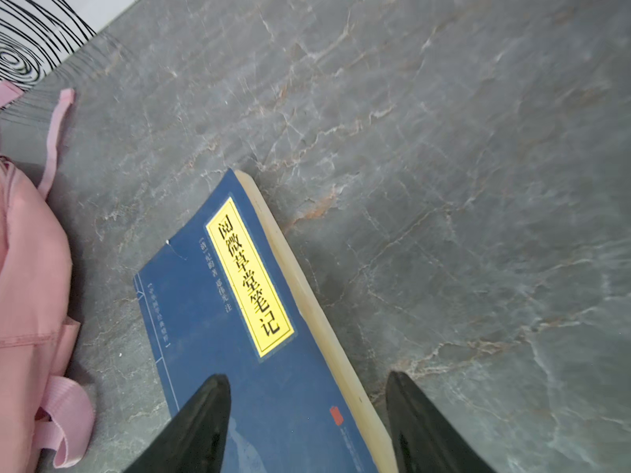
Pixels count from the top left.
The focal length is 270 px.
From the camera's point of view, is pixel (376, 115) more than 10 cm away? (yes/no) yes
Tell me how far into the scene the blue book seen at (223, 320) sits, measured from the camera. 16.8 cm from the camera.
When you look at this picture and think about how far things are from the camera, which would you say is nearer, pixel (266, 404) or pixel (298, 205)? Pretty sure it's pixel (266, 404).
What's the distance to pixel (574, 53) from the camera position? I'd say 12.9 cm.
